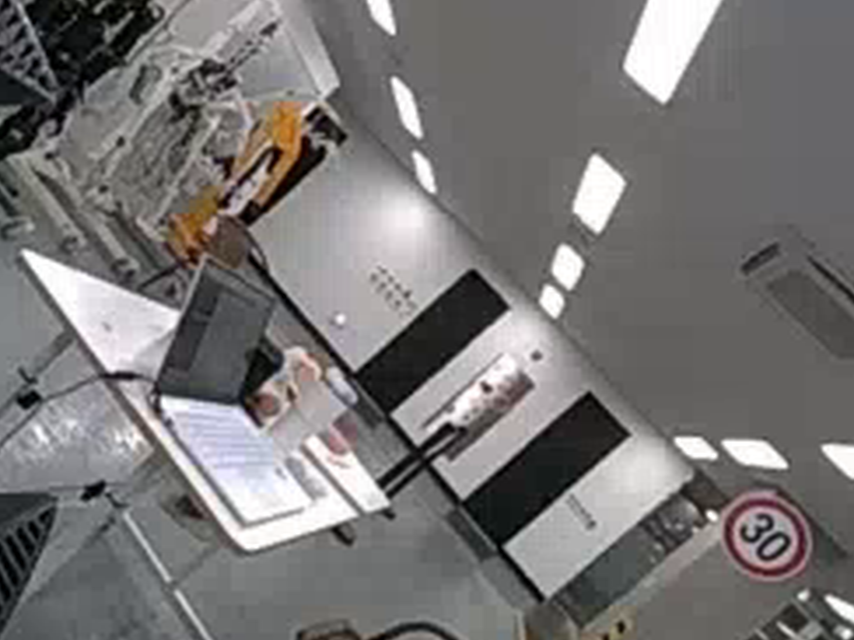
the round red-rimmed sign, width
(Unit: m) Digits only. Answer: 0.45
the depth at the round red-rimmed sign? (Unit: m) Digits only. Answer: 4.20
